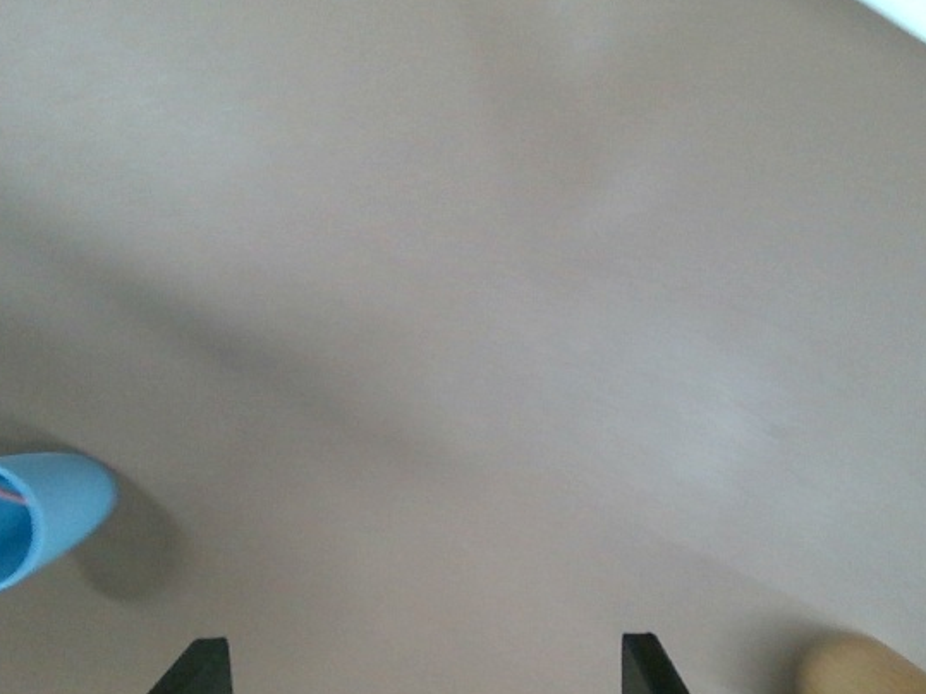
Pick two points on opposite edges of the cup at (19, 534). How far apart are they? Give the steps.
True size ≈ 7.3 cm
Edges: (8, 455), (25, 578)
Size in pixels = √((25 - 8)² + (578 - 455)²) = 124 px
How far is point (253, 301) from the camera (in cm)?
46.9
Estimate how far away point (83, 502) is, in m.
0.42
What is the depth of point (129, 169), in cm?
45.9
